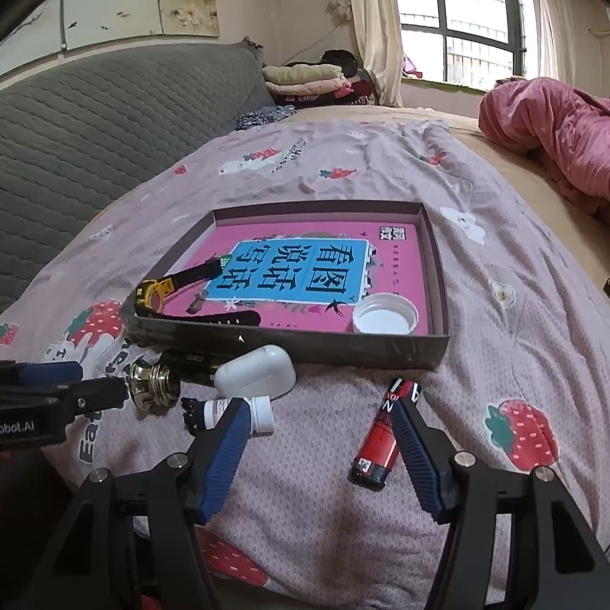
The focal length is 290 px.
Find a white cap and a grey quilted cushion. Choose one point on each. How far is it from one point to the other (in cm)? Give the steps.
White cap: pixel (382, 312), depth ≈ 22.4 cm
Grey quilted cushion: pixel (113, 142), depth ≈ 55.3 cm
Gap across the image ≈ 86.8 cm
Depth gap = 55.3 - 22.4 = 32.9 cm
Distance = √(gap across the image² + depth gap²) = √(86.8² + 32.9²) = 92.8 cm
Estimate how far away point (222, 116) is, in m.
1.011
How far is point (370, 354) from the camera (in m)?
0.200
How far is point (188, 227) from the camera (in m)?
0.412
